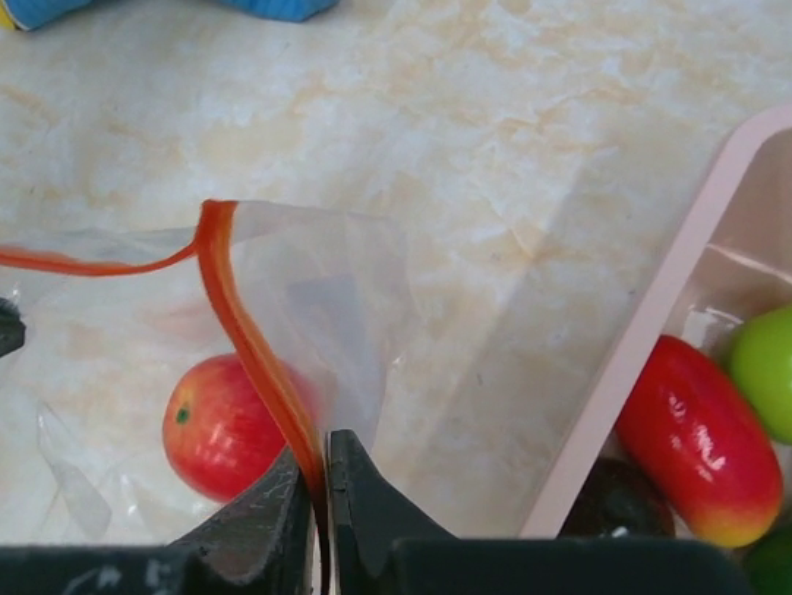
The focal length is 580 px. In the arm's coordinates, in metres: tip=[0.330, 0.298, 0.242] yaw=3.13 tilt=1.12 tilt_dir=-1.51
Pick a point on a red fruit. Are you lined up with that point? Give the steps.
Red fruit: pixel (688, 428)
Where the gripper would land, going straight down: (382, 473)
Offset right in the image ≈ 0.160 m
Offset up in the image ≈ 0.017 m
Image right, in the arm's axes = (cos(yaw), sin(yaw)) = (cos(3.13), sin(3.13)) = (-1.000, 0.012)
Image up, in the arm's axes = (-sin(yaw), cos(yaw)) = (-0.012, -1.000)
Move = offset right × image right + offset up × image up = 0.160 × (-1.000, 0.012) + 0.017 × (-0.012, -1.000) = (-0.160, -0.015) m
New position = tip + move = (0.330, 0.298) + (-0.160, -0.015) = (0.170, 0.283) m
Distance to move = √((-0.160)² + (-0.015)²) = 0.161 m
Lined up (within 0.02 m)? 0.161 ≥ 0.02, so no
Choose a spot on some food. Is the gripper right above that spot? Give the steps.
Food: pixel (767, 365)
Where the gripper would land, going straight down: (382, 473)
Offset right in the image ≈ 0.200 m
Offset up in the image ≈ 0.048 m
Image right, in the arm's axes = (cos(yaw), sin(yaw)) = (cos(3.13), sin(3.13)) = (-1.000, 0.012)
Image up, in the arm's axes = (-sin(yaw), cos(yaw)) = (-0.012, -1.000)
Move = offset right × image right + offset up × image up = 0.200 × (-1.000, 0.012) + 0.048 × (-0.012, -1.000) = (-0.201, -0.046) m
New position = tip + move = (0.330, 0.298) + (-0.201, -0.046) = (0.129, 0.252) m
Distance to move = √((-0.201)² + (-0.046)²) = 0.206 m
Lined up (within 0.02 m)? 0.206 ≥ 0.02, so no
